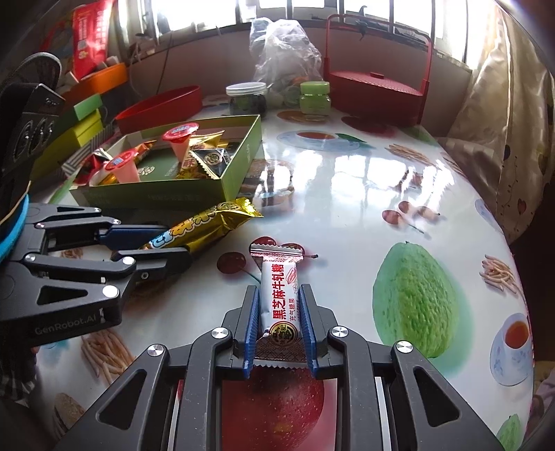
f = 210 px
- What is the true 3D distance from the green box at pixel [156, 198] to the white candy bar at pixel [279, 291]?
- It's about 14.2cm.
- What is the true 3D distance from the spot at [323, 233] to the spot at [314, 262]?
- It's about 2.7cm.
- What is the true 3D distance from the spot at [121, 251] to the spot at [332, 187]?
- It's about 17.9cm.
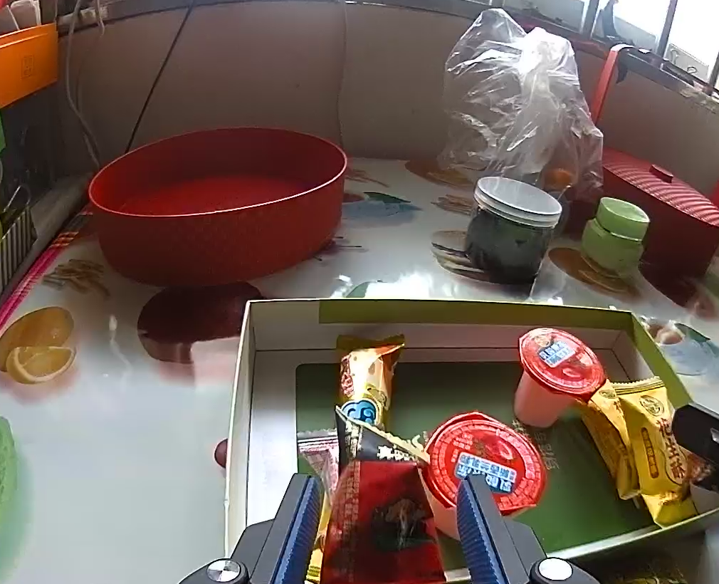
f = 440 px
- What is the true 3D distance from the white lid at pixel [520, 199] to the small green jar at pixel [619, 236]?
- It's about 11.1cm.
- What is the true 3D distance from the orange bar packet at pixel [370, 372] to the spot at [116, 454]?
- It's about 13.1cm.
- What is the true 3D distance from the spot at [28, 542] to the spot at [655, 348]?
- It's about 35.8cm.
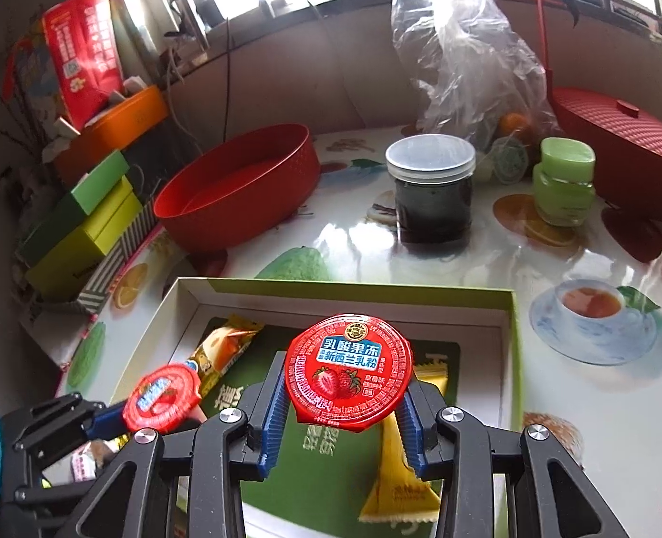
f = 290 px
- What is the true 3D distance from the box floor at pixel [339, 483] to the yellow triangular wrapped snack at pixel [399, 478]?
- It's about 3.8cm.
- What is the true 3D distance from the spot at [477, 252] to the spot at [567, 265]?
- It's about 7.3cm.
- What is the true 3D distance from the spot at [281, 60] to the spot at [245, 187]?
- It's about 29.7cm.
